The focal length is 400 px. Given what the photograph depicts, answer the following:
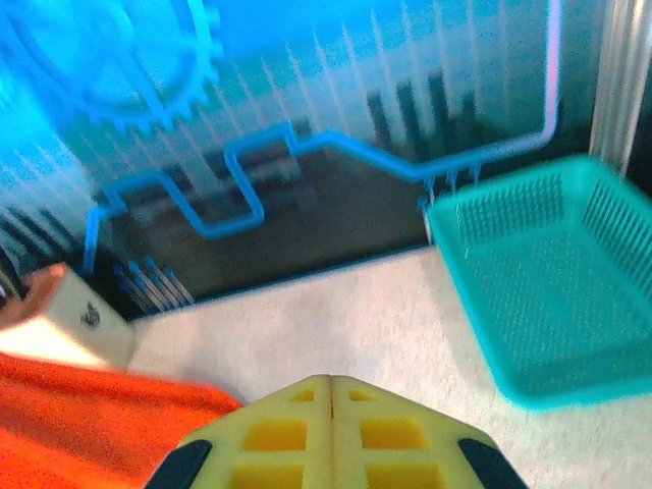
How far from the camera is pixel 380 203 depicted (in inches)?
26.52

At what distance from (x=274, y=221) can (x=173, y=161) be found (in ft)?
0.622

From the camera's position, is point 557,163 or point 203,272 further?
point 203,272

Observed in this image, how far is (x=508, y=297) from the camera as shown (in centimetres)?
58.5

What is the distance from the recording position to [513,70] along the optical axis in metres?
0.526

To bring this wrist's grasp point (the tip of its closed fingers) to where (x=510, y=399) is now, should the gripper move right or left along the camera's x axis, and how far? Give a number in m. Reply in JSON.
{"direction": "right", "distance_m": 0.183}

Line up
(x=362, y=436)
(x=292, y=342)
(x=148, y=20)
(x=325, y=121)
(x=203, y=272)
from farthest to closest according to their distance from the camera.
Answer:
(x=203, y=272), (x=292, y=342), (x=325, y=121), (x=148, y=20), (x=362, y=436)

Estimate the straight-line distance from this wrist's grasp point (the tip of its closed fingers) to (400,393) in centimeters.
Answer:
49.1

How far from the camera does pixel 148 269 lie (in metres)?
0.775

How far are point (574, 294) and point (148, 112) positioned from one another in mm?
656

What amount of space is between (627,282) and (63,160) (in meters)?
0.842

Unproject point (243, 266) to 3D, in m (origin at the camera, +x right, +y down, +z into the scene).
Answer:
(-0.162, 0.034, 0.772)

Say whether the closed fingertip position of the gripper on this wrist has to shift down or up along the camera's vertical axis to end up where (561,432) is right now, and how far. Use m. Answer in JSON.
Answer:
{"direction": "down", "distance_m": 0.175}

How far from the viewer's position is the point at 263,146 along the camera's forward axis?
23.76 inches

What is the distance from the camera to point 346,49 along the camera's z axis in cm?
51.1

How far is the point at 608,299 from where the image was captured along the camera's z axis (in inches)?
21.00

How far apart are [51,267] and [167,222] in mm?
280

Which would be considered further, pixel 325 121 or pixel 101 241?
pixel 101 241

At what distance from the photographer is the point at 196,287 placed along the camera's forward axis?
81.1 centimetres

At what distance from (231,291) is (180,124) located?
361 millimetres

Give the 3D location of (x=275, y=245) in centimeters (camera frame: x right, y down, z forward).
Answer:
(-9.5, -0.7, 73.5)

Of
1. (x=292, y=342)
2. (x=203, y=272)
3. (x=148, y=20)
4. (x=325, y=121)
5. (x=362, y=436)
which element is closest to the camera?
(x=362, y=436)

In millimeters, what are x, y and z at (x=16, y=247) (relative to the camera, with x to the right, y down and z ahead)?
(-578, -3, 734)

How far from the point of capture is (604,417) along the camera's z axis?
44.7 centimetres

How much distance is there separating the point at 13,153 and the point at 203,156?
29.2 centimetres

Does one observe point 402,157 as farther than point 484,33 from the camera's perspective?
Yes

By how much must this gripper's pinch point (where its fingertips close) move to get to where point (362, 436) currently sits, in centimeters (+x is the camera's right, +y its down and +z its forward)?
(0.5, -0.2, -2.5)
